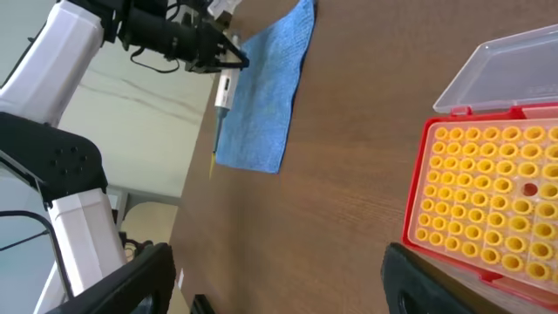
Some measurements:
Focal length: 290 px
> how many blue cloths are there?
just one
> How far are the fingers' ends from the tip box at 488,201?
118 mm
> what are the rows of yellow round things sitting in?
They're in the red box with the clear lid.
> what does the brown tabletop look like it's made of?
wood or wood-look laminate
